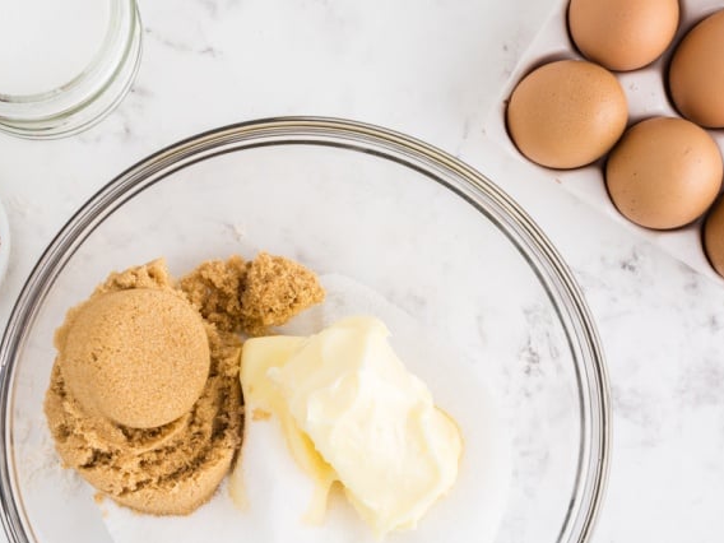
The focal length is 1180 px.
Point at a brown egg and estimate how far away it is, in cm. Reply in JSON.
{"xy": [664, 172], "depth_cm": 42.4}
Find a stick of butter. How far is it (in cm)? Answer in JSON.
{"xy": [356, 421], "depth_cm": 39.9}
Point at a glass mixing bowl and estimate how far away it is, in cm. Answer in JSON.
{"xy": [418, 272], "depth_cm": 45.6}
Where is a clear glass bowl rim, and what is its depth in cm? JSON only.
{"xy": [550, 284], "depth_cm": 45.2}
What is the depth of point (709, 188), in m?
0.430
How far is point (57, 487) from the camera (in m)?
0.452
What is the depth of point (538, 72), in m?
0.433
